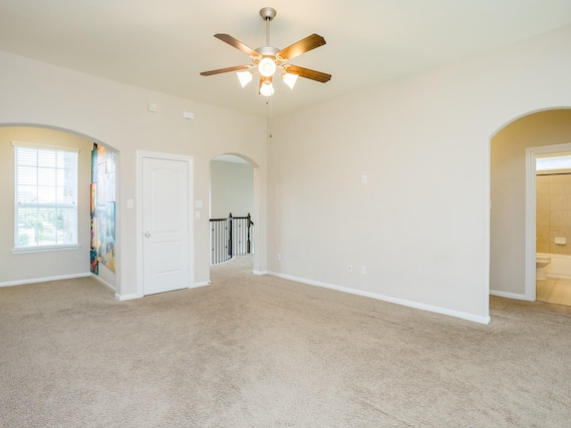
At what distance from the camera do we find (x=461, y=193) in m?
3.92

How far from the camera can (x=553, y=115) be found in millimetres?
4478

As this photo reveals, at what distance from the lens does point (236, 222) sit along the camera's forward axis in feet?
32.0

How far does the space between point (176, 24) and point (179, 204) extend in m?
2.87

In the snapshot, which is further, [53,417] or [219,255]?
[219,255]

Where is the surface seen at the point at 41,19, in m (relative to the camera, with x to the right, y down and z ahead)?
(-2.37, -1.90, 3.16)

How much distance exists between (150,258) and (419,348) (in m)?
4.02

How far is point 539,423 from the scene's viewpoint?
200cm

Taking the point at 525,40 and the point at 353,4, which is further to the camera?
the point at 525,40

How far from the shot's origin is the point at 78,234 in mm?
6436

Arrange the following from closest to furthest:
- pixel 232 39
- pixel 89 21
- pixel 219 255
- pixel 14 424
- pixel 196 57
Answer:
pixel 14 424 < pixel 232 39 < pixel 89 21 < pixel 196 57 < pixel 219 255

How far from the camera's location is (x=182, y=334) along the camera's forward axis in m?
3.50

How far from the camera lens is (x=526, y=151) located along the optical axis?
4.67 metres

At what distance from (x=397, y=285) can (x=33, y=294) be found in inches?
221

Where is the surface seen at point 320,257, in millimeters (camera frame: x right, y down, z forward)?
(621, 758, 5589)

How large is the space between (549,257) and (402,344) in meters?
5.31

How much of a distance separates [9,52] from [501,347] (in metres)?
6.33

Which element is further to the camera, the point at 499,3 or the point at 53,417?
the point at 499,3

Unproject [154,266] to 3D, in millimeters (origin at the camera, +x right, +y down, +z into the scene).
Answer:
(-2084, 830, 5120)

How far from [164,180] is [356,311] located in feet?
11.7

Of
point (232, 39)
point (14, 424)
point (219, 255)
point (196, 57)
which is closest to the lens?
point (14, 424)

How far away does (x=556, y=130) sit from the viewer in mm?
4458

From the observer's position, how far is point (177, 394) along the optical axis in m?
2.38
